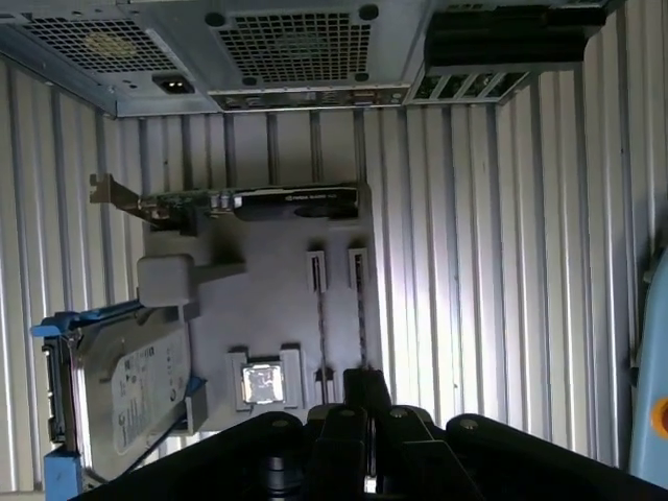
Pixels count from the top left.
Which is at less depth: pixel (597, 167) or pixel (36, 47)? Pixel (36, 47)
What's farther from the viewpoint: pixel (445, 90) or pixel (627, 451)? Pixel (627, 451)
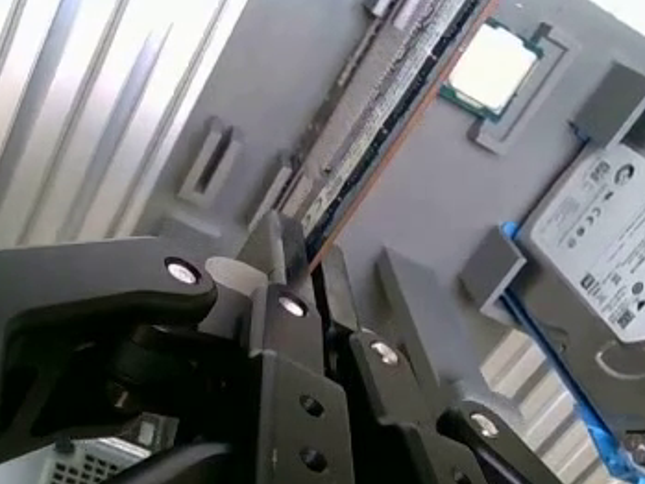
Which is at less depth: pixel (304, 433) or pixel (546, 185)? Pixel (304, 433)
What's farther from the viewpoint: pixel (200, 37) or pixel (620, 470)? Pixel (200, 37)
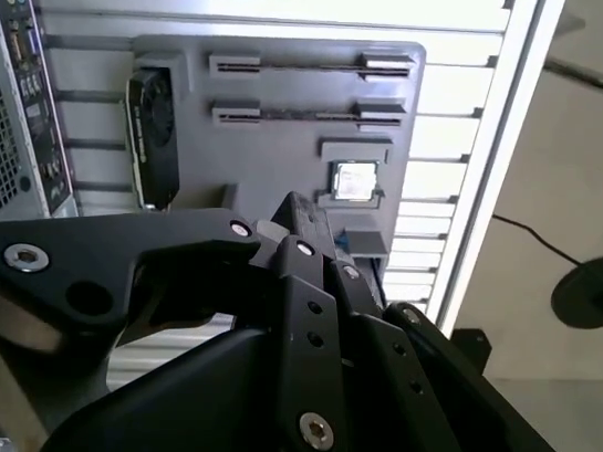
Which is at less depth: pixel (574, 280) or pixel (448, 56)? Pixel (448, 56)
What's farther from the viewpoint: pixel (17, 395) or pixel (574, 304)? Pixel (574, 304)
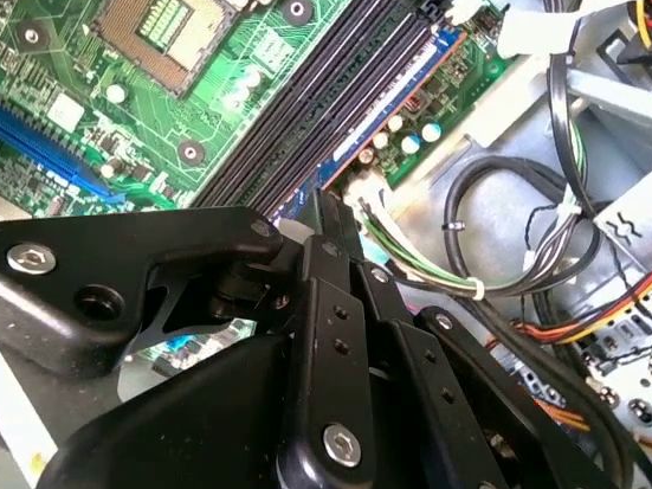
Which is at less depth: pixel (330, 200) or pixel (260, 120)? Pixel (330, 200)
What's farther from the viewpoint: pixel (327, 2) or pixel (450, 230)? Pixel (450, 230)
